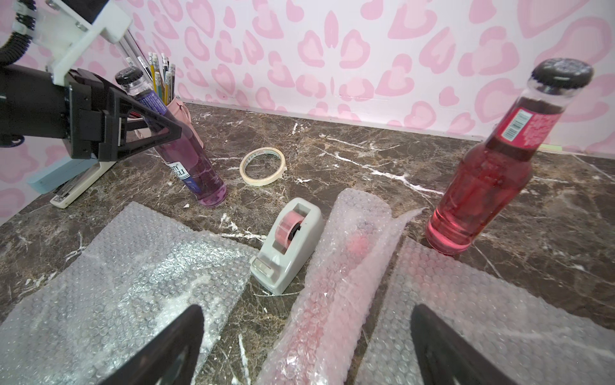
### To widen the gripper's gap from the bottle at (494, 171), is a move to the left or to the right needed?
Left

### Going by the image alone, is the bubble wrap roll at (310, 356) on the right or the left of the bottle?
Left

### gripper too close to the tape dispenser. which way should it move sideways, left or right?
Right

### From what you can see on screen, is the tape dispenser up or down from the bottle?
Down

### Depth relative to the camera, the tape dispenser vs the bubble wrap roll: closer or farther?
Farther

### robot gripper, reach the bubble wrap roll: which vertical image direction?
Down

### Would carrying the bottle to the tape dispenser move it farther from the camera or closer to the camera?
Farther

